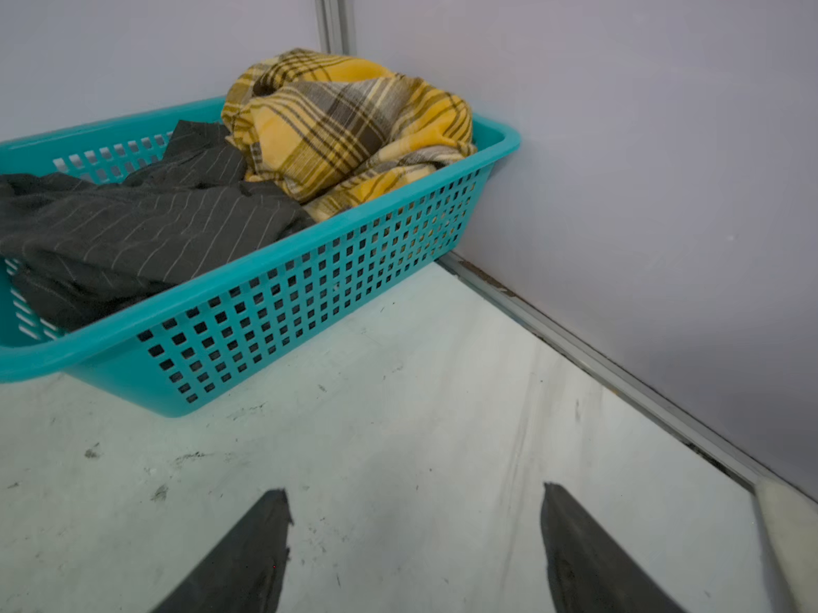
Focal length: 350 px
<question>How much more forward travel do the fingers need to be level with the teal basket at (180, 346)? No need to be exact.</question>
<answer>about 9 cm</answer>
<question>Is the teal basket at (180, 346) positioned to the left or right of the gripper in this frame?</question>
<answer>left</answer>
